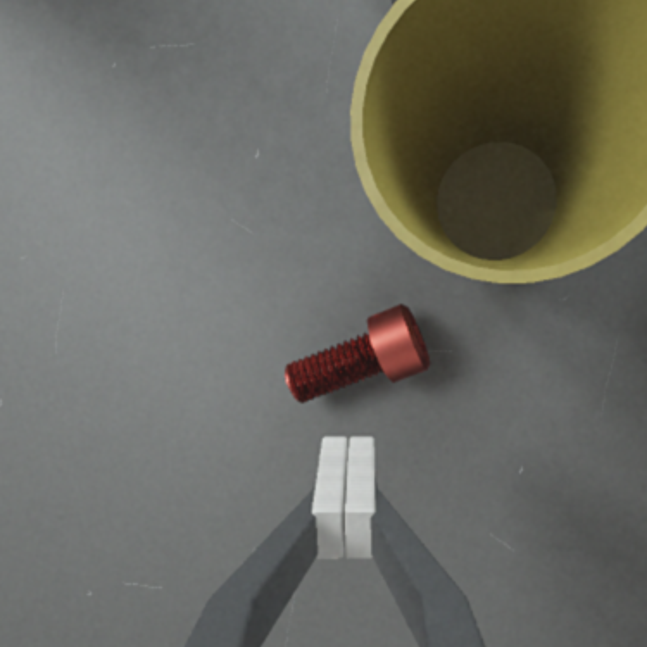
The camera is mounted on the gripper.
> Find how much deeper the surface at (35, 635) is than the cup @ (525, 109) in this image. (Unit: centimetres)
10.7 centimetres.
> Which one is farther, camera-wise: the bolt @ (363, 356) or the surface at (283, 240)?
The surface at (283, 240).
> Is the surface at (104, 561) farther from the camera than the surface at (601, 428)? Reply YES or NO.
YES.
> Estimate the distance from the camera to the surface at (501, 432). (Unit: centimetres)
23.6 centimetres.
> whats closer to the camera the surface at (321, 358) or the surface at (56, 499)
The surface at (321, 358).
